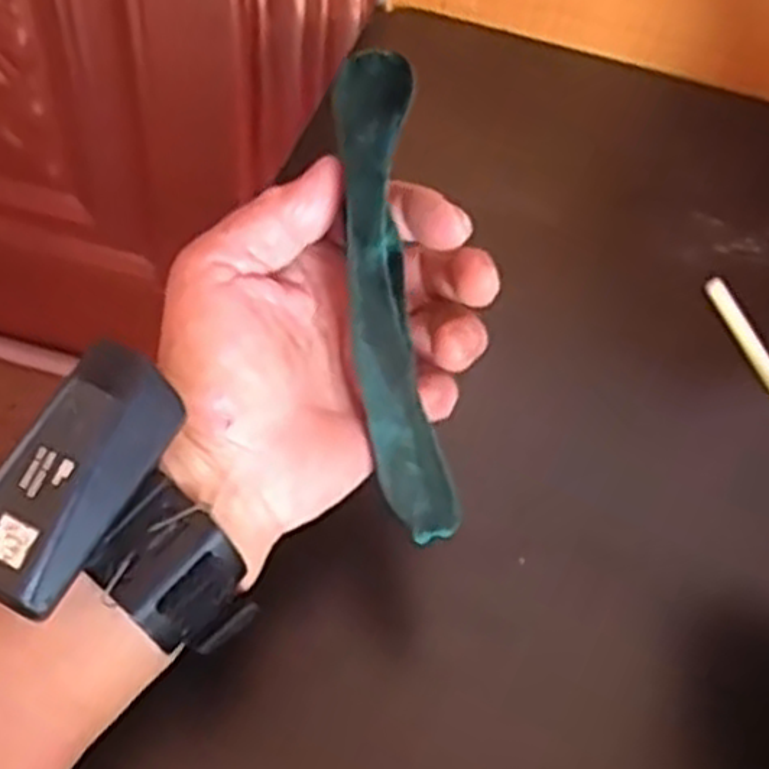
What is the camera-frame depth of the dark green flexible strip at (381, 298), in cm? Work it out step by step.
Edges: (365, 50), (419, 546)
True span across the view ~ 15.5 cm
Span in the image = sqrt((419 - 365)**2 + (546 - 50)**2) = 499 px
Focal length ~ 1020 px
Distance = focal length * true span / span in the image = 1020 * 15.5 / 499 = 31.7 cm
